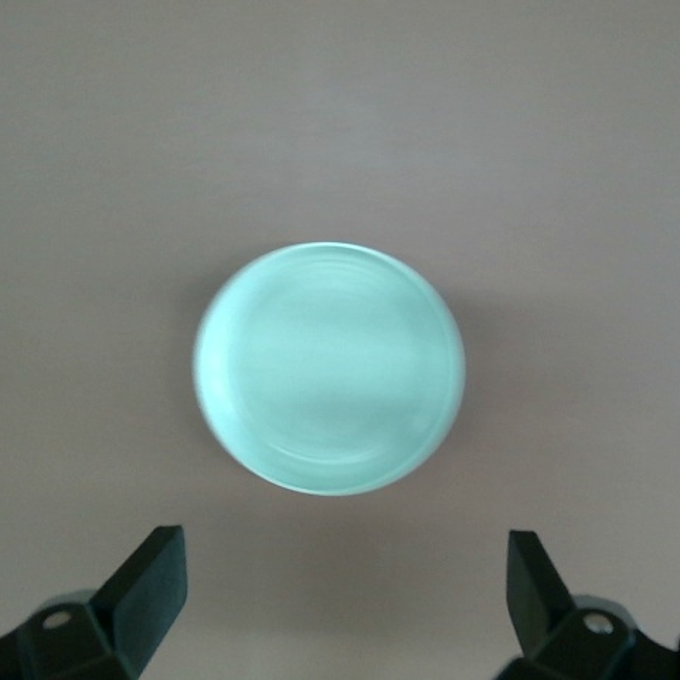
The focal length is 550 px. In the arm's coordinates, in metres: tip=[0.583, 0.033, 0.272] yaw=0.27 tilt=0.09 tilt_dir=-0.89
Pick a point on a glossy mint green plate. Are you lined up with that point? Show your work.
Glossy mint green plate: at (332, 371)
Going straight down, the gripper lands at: (358, 351)
Gap right in the image ~ -0.020 m
Gap up in the image ~ -0.016 m
Image right, in the arm's axes = (cos(yaw), sin(yaw)) = (cos(0.27), sin(0.27)) = (0.964, 0.267)
Image up, in the arm's axes = (-sin(yaw), cos(yaw)) = (-0.267, 0.964)
Move = gap right * image right + gap up * image up = -0.020 * (0.964, 0.267) + (-0.016) * (-0.267, 0.964) = (-0.015, -0.021) m
New position = tip + move = (0.583, 0.033) + (-0.015, -0.021) = (0.568, 0.012) m
Length of the move = sqrt((-0.015)**2 + (-0.021)**2) = 0.026 m
Lined up (within 0.02 m)? 0.026 >= 0.02, so no
